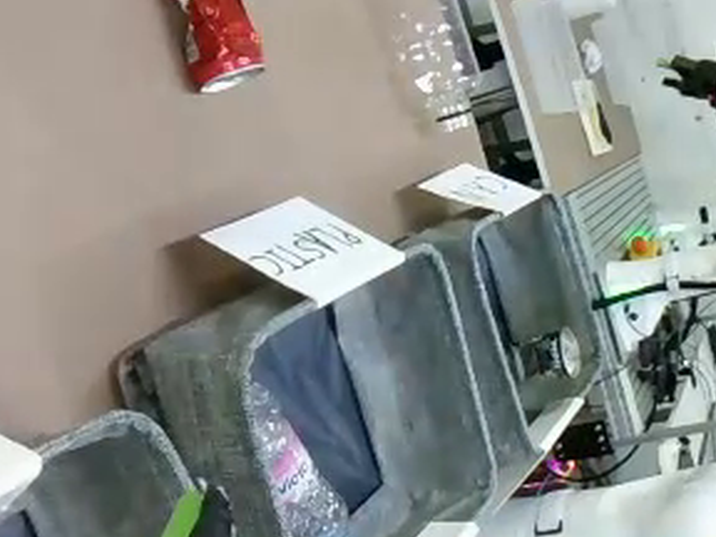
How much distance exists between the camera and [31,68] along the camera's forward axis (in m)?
0.519

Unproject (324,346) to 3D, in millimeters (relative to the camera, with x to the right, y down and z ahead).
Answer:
(-27, 62, 717)

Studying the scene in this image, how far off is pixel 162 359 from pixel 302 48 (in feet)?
1.251

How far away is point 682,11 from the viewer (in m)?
3.232

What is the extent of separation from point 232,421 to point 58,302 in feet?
0.413

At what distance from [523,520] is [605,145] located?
167.8 cm

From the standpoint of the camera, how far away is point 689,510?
871 mm

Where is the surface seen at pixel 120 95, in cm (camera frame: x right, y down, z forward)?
(-15.9, -11.6, 58.3)

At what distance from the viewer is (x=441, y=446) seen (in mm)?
747

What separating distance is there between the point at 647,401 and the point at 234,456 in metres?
1.982

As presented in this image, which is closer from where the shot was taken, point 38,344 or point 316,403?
point 38,344

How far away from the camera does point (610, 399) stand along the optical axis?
83.69 inches

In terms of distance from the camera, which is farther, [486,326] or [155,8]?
[486,326]

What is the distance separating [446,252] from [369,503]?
22.5 centimetres

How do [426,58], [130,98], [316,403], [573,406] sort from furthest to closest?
[426,58]
[573,406]
[316,403]
[130,98]

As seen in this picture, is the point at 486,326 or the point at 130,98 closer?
the point at 130,98

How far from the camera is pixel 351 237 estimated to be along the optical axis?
0.646 metres

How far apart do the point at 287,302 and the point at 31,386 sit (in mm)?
171

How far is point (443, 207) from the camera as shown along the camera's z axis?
0.977m

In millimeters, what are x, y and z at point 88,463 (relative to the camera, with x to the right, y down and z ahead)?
(-140, 99, 445)

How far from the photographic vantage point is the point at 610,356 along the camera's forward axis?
2.119m

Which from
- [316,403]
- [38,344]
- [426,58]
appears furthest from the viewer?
[426,58]

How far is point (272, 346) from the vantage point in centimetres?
66.1
